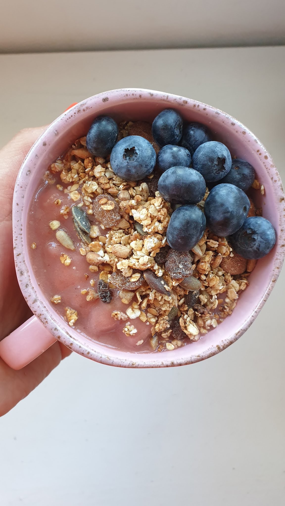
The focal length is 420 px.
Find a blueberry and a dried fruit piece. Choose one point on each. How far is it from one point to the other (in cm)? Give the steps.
Blueberry: pixel (225, 209), depth ≈ 14.3 cm
Dried fruit piece: pixel (126, 281), depth ≈ 15.2 cm
Gap in the image plane ≈ 4.2 cm
Depth gap = 15.2 - 14.3 = 0.9 cm
Distance = sqrt(gap in the image plane^2 + depth gap^2) = sqrt(4.2^2 + 0.9^2) = 4.3 cm
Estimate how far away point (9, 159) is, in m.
0.206
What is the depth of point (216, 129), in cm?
15.3
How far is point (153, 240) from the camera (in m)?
0.149
